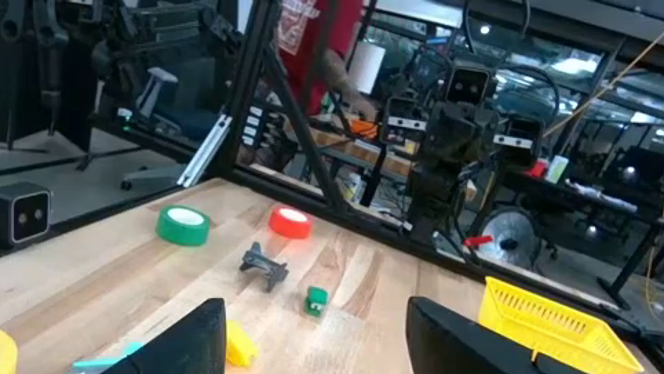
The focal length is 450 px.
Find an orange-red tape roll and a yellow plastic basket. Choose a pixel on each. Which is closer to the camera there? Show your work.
Orange-red tape roll: at (291, 221), depth ≈ 63.9 cm
Yellow plastic basket: at (554, 337), depth ≈ 46.6 cm
Compare the depths: 46.6 < 63.9
Closer to the camera: yellow plastic basket
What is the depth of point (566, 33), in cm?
415.3
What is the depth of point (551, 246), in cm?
391.2
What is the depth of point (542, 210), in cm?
389.4
